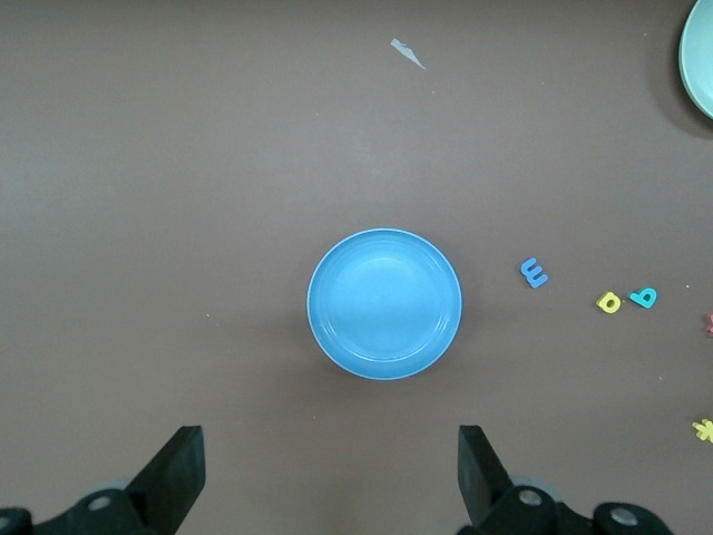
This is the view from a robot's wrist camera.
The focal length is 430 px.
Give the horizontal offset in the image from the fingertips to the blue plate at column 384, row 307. 4.2 centimeters right.
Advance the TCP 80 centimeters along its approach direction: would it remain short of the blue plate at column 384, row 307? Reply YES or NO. NO.
